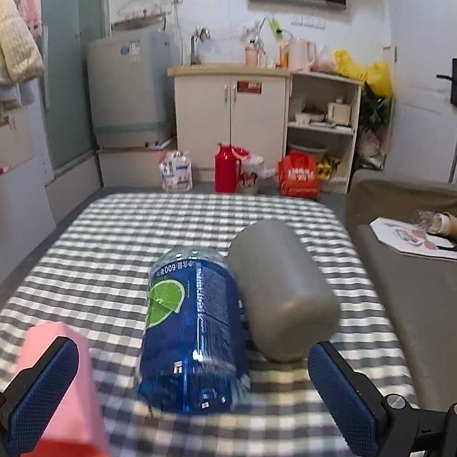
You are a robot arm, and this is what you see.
**Question:** Measure the width of the blue bottle from the image. A rough figure will do.
**Answer:** roughly 6cm

**Question:** Compute the depth of the pink box in camera coordinates. A rough figure will do.
**Answer:** roughly 11cm

**Question:** Identify whichever of the blue bottle and the grey cylinder lies farther from the camera.
**Answer:** the grey cylinder

